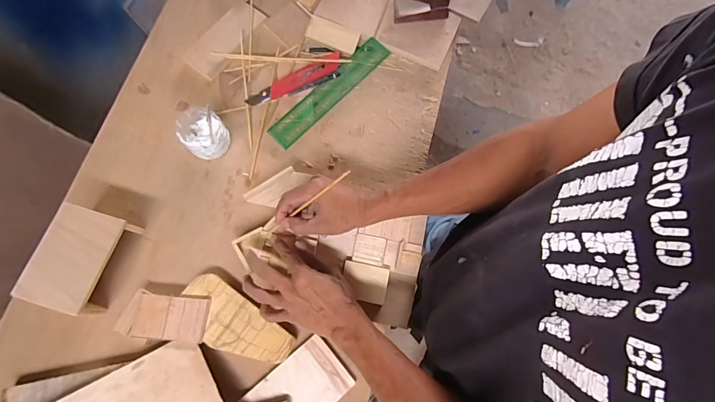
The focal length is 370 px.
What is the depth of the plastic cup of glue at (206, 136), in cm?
57.9
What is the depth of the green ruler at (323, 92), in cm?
63.7
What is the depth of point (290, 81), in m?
0.609
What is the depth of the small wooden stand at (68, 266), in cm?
51.0
